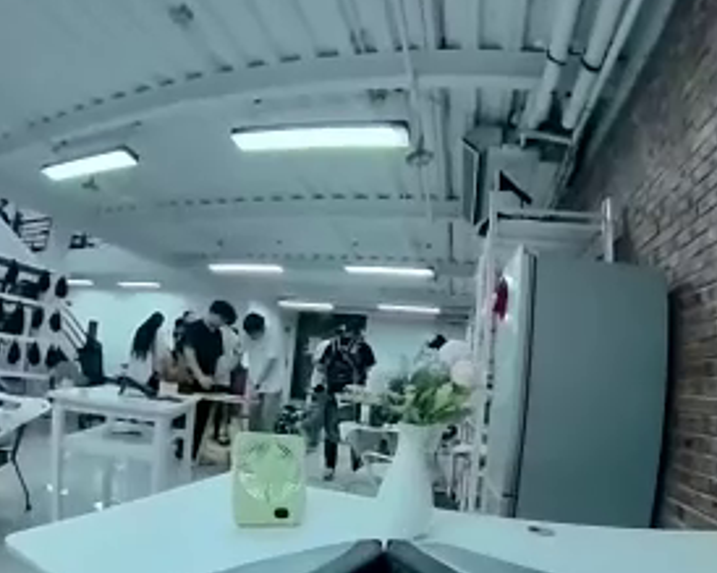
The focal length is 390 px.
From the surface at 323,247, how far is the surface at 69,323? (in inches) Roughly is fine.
127 inches
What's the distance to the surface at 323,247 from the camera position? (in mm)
4168 millimetres
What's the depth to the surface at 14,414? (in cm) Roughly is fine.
158 centimetres
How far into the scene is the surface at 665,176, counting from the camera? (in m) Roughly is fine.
1.32 metres
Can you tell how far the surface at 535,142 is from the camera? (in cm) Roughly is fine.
233 centimetres
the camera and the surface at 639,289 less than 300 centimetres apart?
yes
